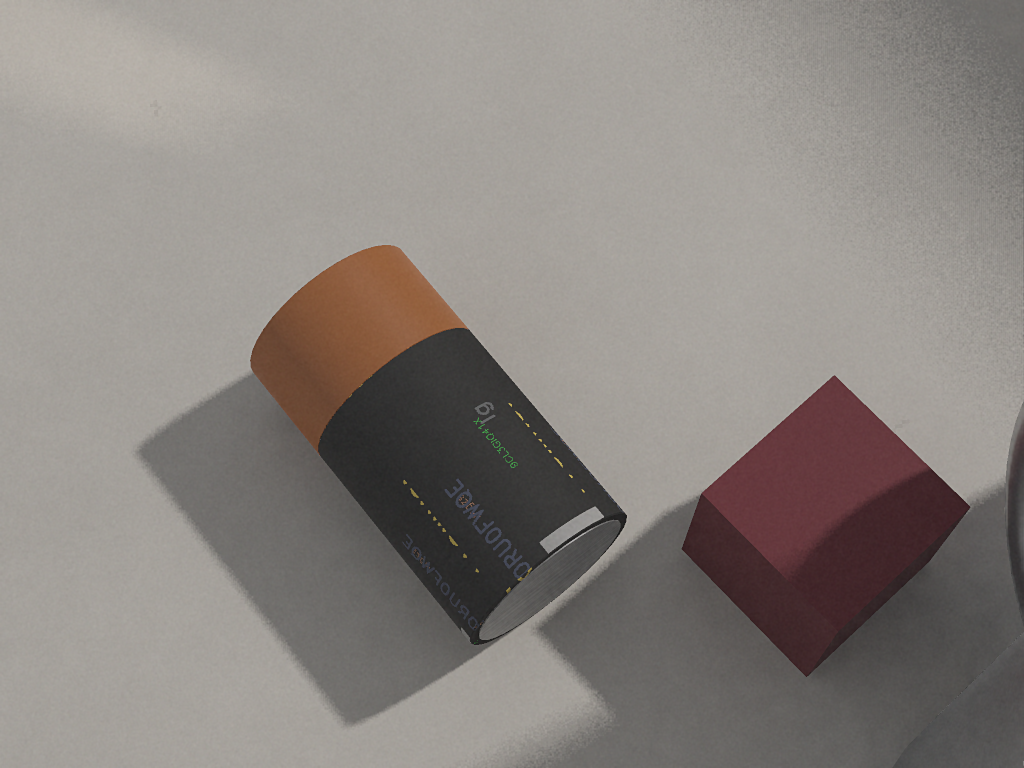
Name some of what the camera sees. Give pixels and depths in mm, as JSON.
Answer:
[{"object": "battery", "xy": [435, 442], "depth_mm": 320}]

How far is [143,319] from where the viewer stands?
14.26 inches

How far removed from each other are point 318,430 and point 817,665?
92 mm

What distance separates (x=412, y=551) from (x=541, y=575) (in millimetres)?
21

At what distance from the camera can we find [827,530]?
319 mm

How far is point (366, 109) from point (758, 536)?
0.12 meters

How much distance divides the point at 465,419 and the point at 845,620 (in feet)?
0.22

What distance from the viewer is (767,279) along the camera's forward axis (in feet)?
1.21

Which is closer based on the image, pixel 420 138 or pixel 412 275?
pixel 412 275

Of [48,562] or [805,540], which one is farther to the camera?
[48,562]

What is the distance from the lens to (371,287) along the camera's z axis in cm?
33.0

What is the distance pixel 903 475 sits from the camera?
322 millimetres

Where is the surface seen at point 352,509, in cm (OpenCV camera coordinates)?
(-2.8, 2.2, 35.0)

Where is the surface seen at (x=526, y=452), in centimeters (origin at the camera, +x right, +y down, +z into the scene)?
(0.2, 1.1, 32.1)

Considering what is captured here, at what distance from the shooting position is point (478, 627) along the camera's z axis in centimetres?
32.1

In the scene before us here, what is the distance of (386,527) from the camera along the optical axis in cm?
32.8

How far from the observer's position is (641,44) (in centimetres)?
38.6

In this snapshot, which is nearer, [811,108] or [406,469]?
[406,469]
